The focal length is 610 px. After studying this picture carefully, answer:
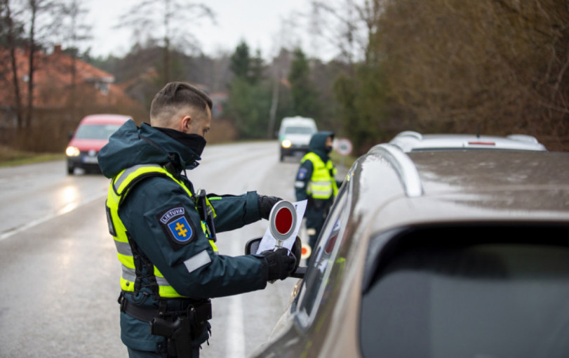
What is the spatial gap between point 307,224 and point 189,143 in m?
4.82

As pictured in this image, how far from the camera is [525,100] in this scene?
9.60 m

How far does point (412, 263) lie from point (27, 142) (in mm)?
31025

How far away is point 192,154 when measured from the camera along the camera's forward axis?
8.51 feet

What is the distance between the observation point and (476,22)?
10.4 meters

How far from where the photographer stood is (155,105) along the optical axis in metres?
2.58

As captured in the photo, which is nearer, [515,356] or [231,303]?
[515,356]

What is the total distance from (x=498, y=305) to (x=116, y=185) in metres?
1.53

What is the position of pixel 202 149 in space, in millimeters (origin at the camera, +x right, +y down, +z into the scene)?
(-355, -126, 2623)

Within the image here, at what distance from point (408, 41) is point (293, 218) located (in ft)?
51.6

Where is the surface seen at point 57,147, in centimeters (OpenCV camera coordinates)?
(-1160, -160, 3105)

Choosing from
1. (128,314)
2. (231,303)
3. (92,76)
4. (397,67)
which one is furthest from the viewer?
(92,76)

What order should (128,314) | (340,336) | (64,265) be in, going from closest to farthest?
(340,336) < (128,314) < (64,265)

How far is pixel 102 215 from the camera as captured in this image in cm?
1179

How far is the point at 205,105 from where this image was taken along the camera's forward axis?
8.66 feet

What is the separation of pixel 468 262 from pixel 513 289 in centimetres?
13

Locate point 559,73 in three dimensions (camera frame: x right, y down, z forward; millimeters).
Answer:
(3799, -1459, 8375)

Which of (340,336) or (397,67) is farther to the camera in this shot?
(397,67)

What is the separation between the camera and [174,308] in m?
2.44

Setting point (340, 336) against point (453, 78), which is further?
point (453, 78)

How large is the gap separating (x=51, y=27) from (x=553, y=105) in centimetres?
2606

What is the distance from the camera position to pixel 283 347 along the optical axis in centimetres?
171

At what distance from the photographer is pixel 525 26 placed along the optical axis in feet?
28.5
